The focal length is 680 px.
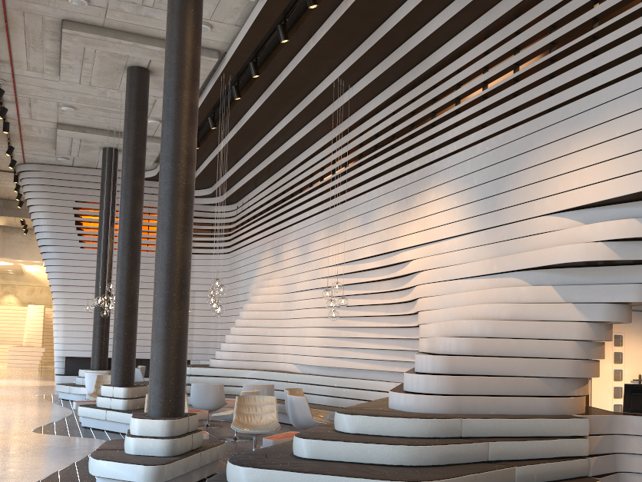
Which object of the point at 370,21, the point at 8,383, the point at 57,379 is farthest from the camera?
the point at 8,383

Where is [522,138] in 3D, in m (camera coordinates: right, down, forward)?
(2.16, -1.09, 7.31)

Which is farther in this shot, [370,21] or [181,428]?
[370,21]

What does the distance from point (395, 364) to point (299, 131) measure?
16.7 feet

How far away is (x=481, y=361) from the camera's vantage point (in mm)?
6284

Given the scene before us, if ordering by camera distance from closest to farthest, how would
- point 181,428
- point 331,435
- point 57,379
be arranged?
point 331,435 < point 181,428 < point 57,379

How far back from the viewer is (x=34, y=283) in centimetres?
3773

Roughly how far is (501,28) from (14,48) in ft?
25.9

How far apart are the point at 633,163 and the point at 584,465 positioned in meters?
2.71

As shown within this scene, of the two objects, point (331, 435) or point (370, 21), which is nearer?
point (331, 435)

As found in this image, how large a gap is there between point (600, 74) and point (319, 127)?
6.72 meters

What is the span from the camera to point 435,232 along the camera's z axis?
8.79 m

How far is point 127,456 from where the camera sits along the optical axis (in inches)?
256

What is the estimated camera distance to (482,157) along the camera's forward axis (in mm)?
7972

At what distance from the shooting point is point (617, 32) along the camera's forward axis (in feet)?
20.3

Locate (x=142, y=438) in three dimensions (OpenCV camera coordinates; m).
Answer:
(-1.76, 1.94, 6.57)

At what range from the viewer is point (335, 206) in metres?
12.3

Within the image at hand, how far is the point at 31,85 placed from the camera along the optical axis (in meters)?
13.1

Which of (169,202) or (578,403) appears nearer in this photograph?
(578,403)

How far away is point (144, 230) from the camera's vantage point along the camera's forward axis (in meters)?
19.4

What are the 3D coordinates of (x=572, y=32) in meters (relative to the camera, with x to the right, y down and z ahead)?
(2.52, -2.07, 6.92)

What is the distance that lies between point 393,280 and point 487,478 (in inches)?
206

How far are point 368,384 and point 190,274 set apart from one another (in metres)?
5.16
